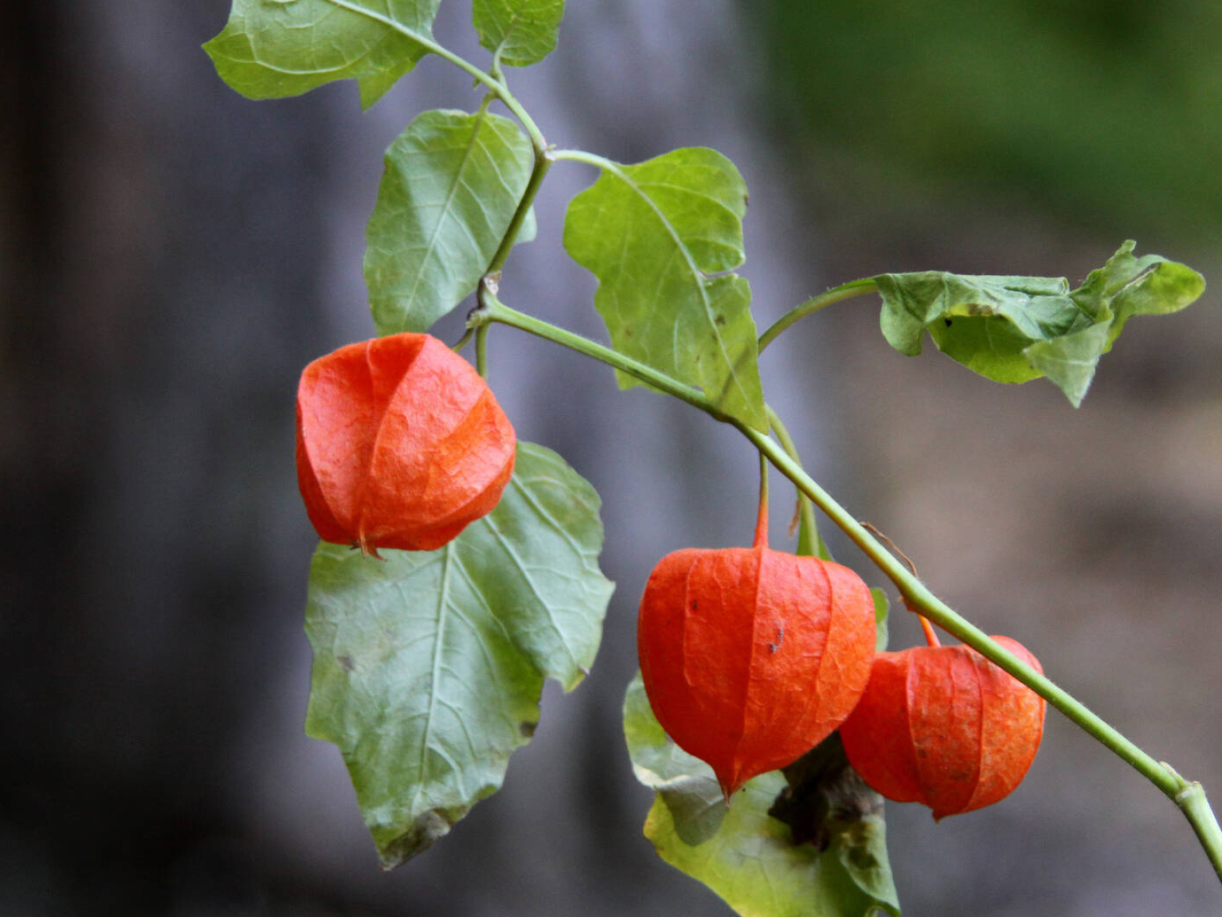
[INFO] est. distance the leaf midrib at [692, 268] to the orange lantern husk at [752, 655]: 0.072 m.
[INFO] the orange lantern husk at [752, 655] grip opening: 0.043 m.
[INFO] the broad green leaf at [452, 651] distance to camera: 0.308 m.
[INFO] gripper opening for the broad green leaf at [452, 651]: 0.056 m.
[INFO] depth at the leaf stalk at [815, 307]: 0.297 m.
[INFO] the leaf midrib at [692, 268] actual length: 0.051 m.
